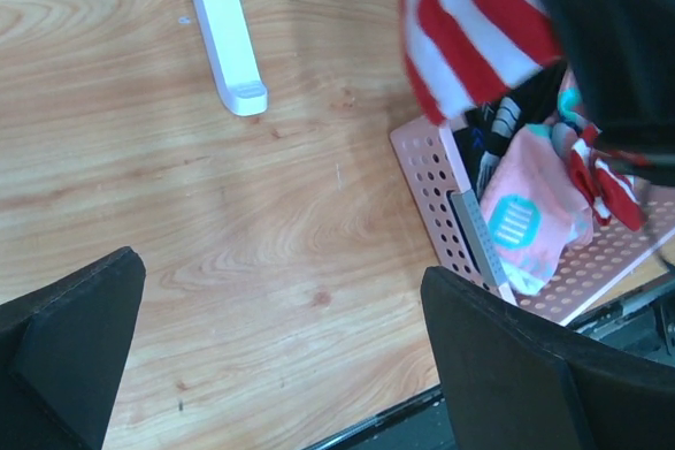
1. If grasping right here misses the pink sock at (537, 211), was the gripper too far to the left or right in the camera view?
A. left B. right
A
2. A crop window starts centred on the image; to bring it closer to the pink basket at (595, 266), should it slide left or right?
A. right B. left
A
